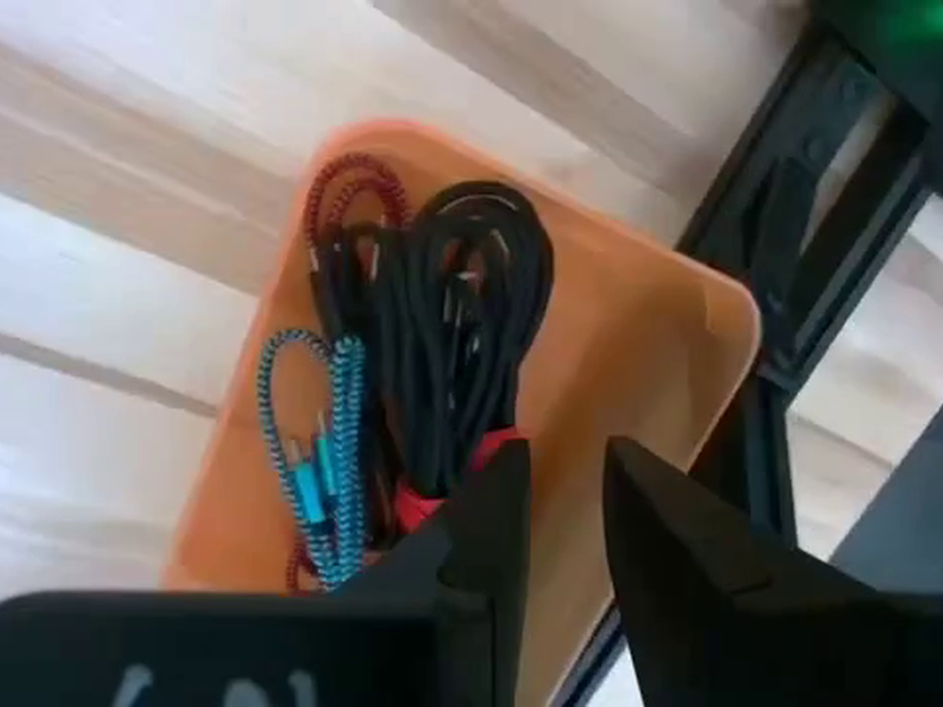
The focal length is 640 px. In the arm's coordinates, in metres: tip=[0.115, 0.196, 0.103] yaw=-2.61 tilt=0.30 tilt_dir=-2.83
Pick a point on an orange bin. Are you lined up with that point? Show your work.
Orange bin: at (645, 344)
Going straight down, the gripper lands at: (466, 315)
Offset right in the image: about 0.075 m
Offset up in the image: about -0.031 m
Image right, in the arm's axes = (cos(yaw), sin(yaw)) = (cos(-2.61), sin(-2.61)) = (-0.862, -0.507)
Image up, in the arm's axes = (-sin(yaw), cos(yaw)) = (0.507, -0.862)
Move = offset right * image right + offset up * image up = 0.075 * (-0.862, -0.507) + (-0.031) * (0.507, -0.862) = (-0.080, -0.011) m
Target = tip + move = (0.115, 0.196) + (-0.080, -0.011) = (0.035, 0.185) m
Distance to move = sqrt((-0.080)^2 + (-0.011)^2) = 0.081 m
Lined up (within 0.02 m)? 0.081 >= 0.02, so no
